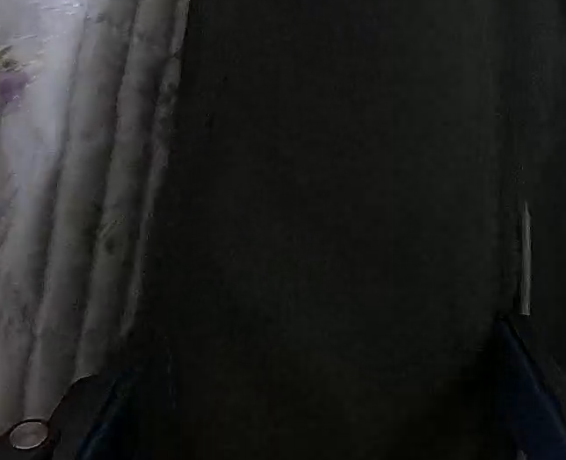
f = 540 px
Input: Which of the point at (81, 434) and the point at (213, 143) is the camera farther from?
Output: the point at (213, 143)
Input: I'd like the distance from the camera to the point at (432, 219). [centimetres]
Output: 9.8cm
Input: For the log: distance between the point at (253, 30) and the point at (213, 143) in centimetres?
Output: 2.3cm
